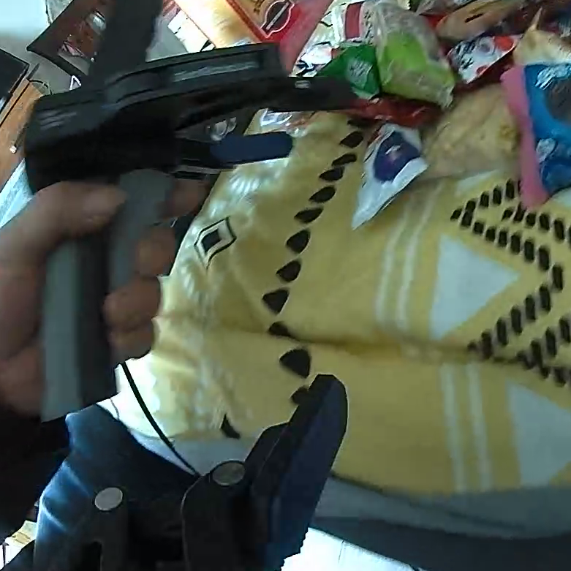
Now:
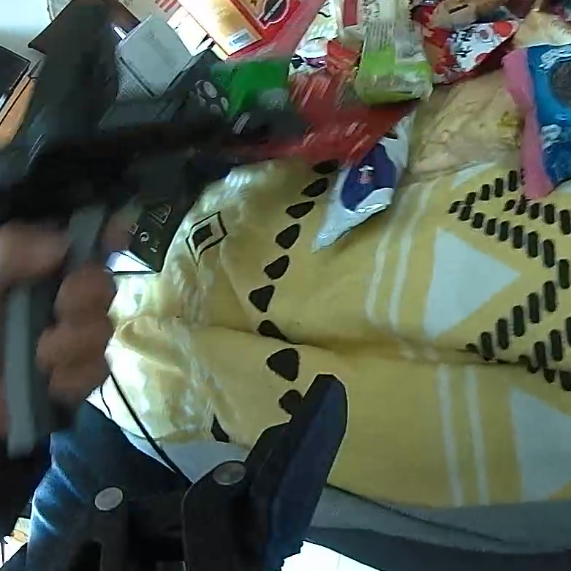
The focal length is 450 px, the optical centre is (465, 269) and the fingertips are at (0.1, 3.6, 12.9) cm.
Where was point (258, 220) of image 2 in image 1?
[267, 225]
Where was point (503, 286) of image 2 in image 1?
[502, 289]
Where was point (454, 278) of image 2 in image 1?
[456, 282]
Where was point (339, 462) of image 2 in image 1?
[341, 459]
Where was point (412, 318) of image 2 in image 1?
[418, 319]
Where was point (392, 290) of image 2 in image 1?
[399, 293]
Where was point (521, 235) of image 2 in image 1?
[519, 242]
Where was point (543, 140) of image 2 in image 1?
[539, 154]
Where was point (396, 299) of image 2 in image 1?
[403, 301]
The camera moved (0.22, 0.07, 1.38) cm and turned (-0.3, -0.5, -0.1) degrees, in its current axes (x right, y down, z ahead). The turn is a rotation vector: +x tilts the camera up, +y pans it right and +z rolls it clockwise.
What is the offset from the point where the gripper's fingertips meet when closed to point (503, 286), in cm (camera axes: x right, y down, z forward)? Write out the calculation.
In image 1: (502, 289)
Lens distortion: small
Corrected for the turn = (502, 289) rotated by (0.3, 0.5, 0.1) degrees = (506, 287)
Disparity in x = 506 − 503 = 3 px, too small to triangulate
Depth by eye ≈ 15.1 cm
Right of the camera = (x − centre x) × depth / focal length = (503 − 465) × 15.1 / 450 = 1.3 cm
Down from the camera = (y − centre y) × depth / focal length = (286 − 269) × 15.1 / 450 = 0.6 cm
From the fingertips = (right, down, depth) − fingertips = (1.3, 0.6, 15.1) − (0.1, 3.6, 12.9) = (1.2, -3.0, 2.2) cm
If I closed now, would that point be between the fingertips? no
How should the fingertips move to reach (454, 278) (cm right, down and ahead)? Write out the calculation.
In image 1: (456, 282)
Lens distortion: small
Corrected for the turn = (456, 282) rotated by (0.3, 0.5, 0.1) degrees = (460, 280)
Disparity in x = 460 − 454 = 6 px, too small to triangulate
Depth by eye ≈ 15.7 cm
Right of the camera = (x − centre x) × depth / focal length = (454 − 465) × 15.7 / 450 = -0.4 cm
Down from the camera = (y − centre y) × depth / focal length = (278 − 269) × 15.7 / 450 = 0.3 cm
From the fingertips = (right, down, depth) − fingertips = (-0.4, 0.3, 15.7) − (0.1, 3.6, 12.9) = (-0.5, -3.3, 2.8) cm
If I closed now, would that point be between the fingertips? no
